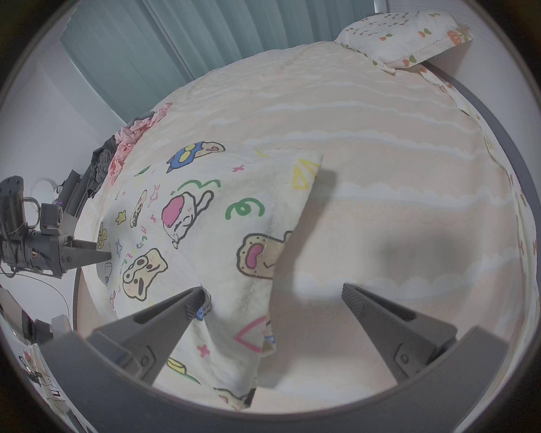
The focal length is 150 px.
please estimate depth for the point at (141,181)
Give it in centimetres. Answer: 14.8
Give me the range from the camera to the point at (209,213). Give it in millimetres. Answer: 81
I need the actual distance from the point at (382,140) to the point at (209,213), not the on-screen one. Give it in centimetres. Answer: 18.5
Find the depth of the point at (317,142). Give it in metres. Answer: 0.145
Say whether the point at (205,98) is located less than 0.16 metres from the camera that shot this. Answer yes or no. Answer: No
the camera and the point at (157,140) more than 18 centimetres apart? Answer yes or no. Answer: Yes
